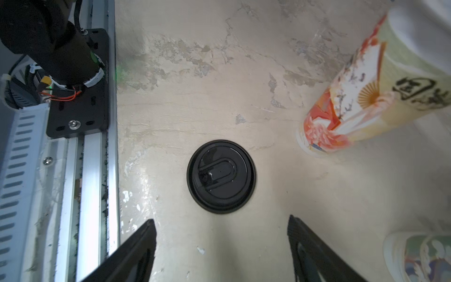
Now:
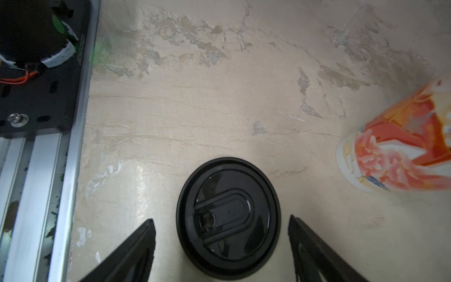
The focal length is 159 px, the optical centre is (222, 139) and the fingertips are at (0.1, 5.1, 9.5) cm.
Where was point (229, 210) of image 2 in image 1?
[220, 170]
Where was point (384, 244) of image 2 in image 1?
[327, 188]
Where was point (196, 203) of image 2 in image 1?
[199, 167]
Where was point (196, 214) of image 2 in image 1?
[200, 174]
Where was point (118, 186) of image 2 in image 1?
[146, 164]
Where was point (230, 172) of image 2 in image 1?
[220, 147]
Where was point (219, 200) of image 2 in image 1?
[214, 165]
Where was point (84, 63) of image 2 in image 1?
[110, 82]
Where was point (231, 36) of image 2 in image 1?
[217, 52]
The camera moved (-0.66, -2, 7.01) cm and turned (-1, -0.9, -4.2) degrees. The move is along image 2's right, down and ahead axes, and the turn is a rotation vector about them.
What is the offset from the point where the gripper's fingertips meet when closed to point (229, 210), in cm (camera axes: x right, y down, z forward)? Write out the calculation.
Same point in image 1: (220, 170)
Lens distortion: small
Without the rotation = (220, 170) rotated by (1, 0.9, 4.2) degrees = (220, 167)
Disparity in y = 167 - 210 = -43 px
Pixels from centre = 167 - 139 = 28 px
Depth = (focal length · move down - pixels from centre · move ahead) / disparity = (159 · (-2) - 28 · 7.01) / (-43) = (-318 - 196.28) / (-43) = -514.28 / (-43) = 12.0 cm
Right of the camera ≈ 0.5 cm
Down from the camera ≈ 5.0 cm
From the fingertips = (right, down, depth) - fingertips = (0.5, 5.0, 12.0) - (0.1, 5.1, 9.5) = (0.4, -0.1, 2.5) cm
Would the fingertips close on that exact spot? no
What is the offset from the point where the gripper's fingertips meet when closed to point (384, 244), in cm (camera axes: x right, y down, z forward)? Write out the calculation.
Same point in image 1: (327, 188)
Lens distortion: small
Without the rotation = (327, 188) rotated by (1, 0.9, 4.2) degrees = (326, 193)
Disparity in x = 326 - 384 = -58 px
Pixels from centre = 326 - 222 = 104 px
Depth = (focal length · move right - pixels from centre · move ahead) / disparity = (159 · (-0.66) - 104 · 7.01) / (-58) = (-104.94 - 729.04) / (-58) = -833.98 / (-58) = 14.4 cm
Right of the camera ≈ 14.8 cm
Down from the camera ≈ 8.9 cm
From the fingertips = (right, down, depth) - fingertips = (14.8, 8.9, 14.4) - (0.1, 5.1, 9.5) = (14.7, 3.8, 4.9) cm
Would the fingertips close on that exact spot? no
